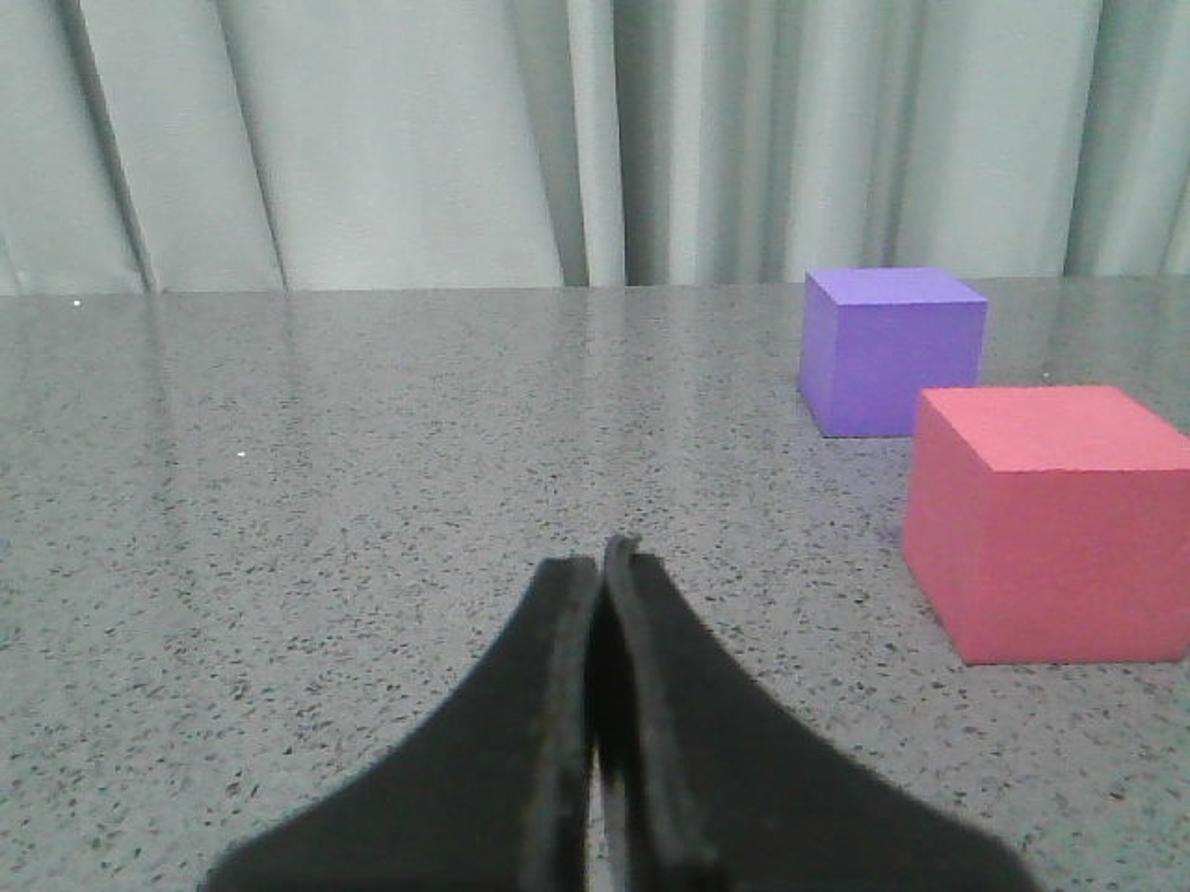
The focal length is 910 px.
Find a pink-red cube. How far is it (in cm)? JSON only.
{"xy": [1051, 523], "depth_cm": 23.4}
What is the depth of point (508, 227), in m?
0.636
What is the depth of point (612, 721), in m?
0.096
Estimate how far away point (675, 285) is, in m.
0.646
